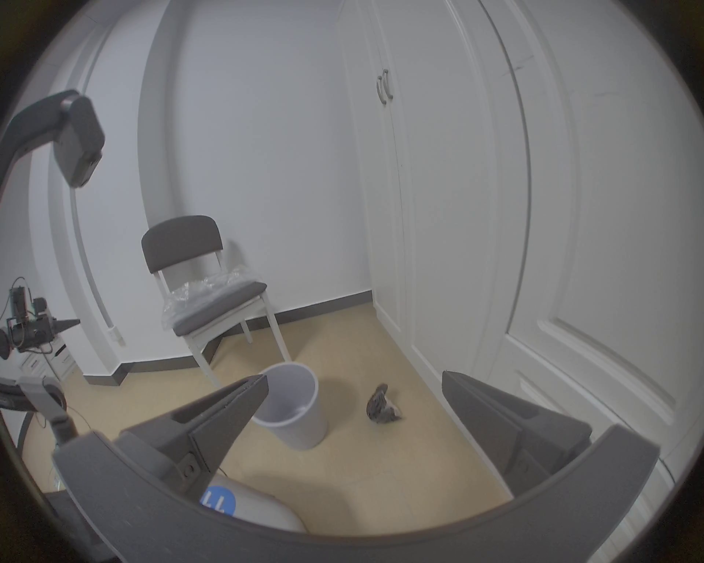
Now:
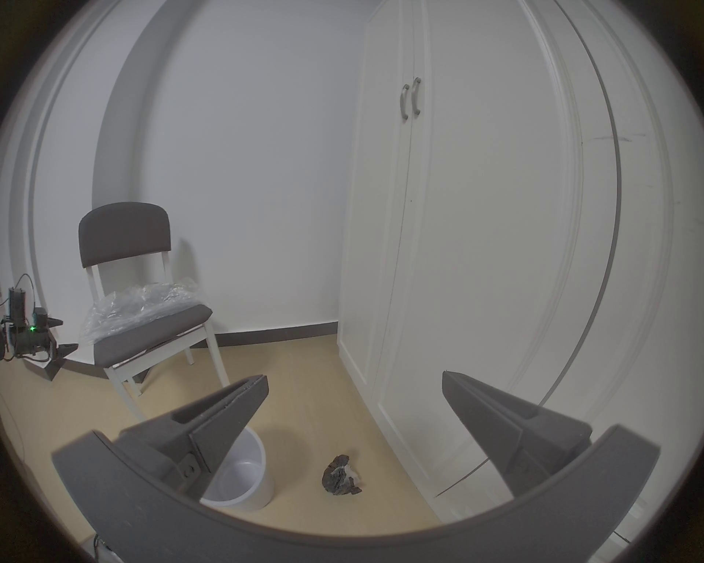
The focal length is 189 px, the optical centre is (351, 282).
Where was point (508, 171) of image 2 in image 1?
[453, 125]
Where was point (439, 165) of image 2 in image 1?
[413, 134]
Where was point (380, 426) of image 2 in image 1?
[416, 368]
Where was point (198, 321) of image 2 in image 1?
[256, 293]
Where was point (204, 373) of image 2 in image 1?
[264, 348]
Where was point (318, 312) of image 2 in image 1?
[354, 283]
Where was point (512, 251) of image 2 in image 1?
[467, 180]
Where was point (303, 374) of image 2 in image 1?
[347, 335]
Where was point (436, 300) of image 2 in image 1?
[432, 234]
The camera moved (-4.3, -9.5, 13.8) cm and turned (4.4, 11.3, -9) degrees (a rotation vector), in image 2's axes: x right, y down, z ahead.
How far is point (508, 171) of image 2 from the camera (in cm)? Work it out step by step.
In image 1: (453, 125)
Lens distortion: too large to triangulate
Depth by eye ~ 20.0 cm
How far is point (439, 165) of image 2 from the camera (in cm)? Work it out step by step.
In image 1: (413, 134)
Lens distortion: too large to triangulate
Depth by eye ~ 31.8 cm
